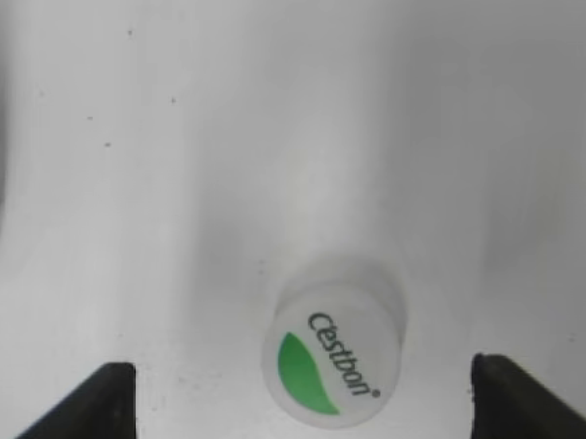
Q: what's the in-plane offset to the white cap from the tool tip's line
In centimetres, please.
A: right 0.6 / up 0.0
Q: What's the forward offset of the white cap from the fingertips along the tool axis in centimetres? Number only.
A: 2.4
